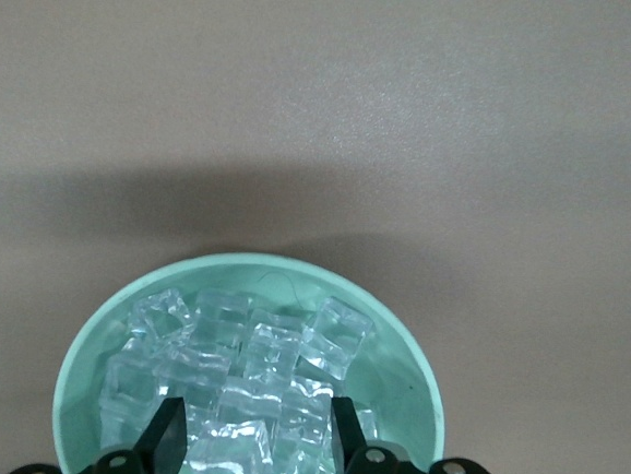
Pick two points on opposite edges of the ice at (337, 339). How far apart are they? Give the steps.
Real span ~ 2.1 cm
Edge pixels: (309, 323), (357, 350)
Span in pixels = sqrt((357 - 309)**2 + (350 - 323)**2) = 55 px
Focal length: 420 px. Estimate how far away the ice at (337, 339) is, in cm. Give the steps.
Depth = focal length * real span / span in pixels = 420 * 2.1 / 55 = 16.0 cm
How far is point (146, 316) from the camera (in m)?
0.160
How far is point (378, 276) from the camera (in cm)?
18.5
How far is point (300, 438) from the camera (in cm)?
17.4
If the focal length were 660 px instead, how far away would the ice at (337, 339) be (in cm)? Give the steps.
Depth = focal length * real span / span in pixels = 660 * 2.1 / 55 = 25.2 cm
